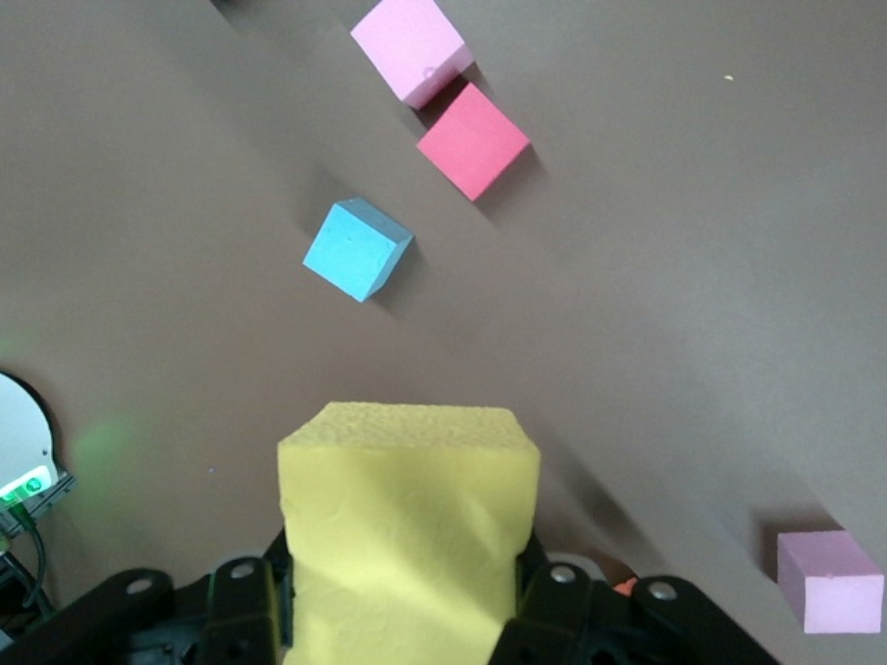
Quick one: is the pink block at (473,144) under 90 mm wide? Yes.
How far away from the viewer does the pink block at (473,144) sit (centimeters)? 39.6
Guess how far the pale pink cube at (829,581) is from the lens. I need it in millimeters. 460
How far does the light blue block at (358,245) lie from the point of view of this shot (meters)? 0.431
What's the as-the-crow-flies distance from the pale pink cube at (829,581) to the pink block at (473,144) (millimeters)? 475
